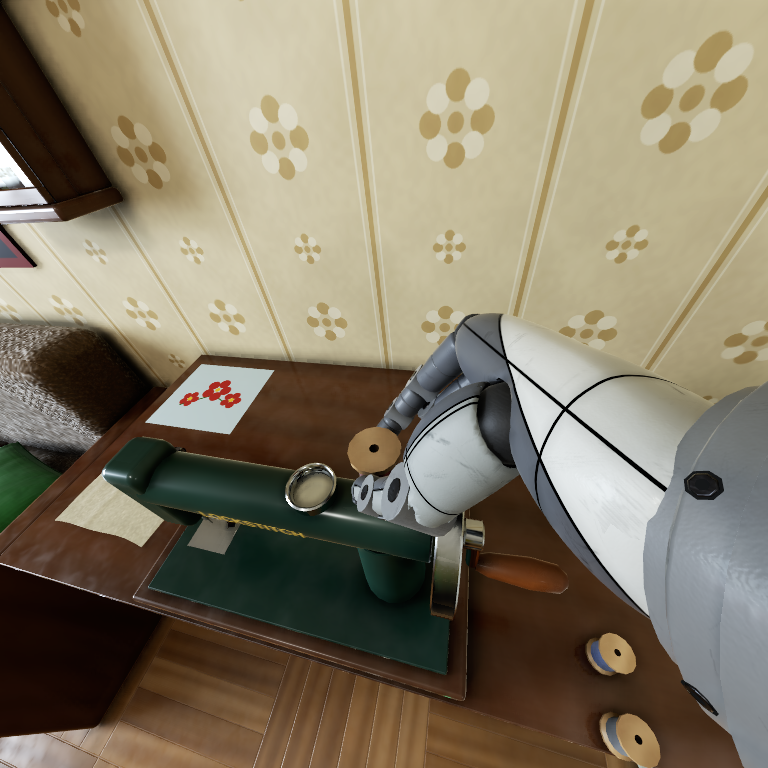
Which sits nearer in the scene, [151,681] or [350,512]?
[350,512]

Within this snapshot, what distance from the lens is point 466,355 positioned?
0.369ft

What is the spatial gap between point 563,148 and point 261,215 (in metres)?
0.475

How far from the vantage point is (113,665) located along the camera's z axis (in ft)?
2.926

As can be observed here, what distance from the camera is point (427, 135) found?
413 millimetres

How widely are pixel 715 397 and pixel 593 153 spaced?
544 mm

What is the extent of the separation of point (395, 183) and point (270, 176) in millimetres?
207

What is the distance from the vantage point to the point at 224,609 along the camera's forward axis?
0.365 meters

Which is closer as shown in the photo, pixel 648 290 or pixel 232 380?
pixel 648 290

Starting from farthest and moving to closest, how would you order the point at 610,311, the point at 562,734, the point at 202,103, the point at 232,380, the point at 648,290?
the point at 232,380 > the point at 610,311 > the point at 648,290 > the point at 202,103 > the point at 562,734

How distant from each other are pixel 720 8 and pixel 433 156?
0.970 ft

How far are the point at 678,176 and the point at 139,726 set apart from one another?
5.611ft

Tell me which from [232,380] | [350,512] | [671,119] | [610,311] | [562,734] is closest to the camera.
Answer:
[350,512]

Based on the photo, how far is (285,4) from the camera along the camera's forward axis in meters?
0.358

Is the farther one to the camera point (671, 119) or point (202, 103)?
point (202, 103)

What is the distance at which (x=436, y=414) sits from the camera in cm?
9.4

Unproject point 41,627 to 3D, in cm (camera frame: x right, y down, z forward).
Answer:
(-81.4, 57.9, 71.9)

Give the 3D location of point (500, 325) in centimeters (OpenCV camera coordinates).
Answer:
(4.1, -2.0, 10.6)

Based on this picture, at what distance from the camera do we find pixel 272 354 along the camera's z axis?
790mm

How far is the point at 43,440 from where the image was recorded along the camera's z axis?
41.39 inches

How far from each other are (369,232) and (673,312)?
1.728 ft

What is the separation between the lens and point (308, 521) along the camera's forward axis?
259mm

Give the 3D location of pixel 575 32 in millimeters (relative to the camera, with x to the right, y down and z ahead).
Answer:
(207, -379, 327)
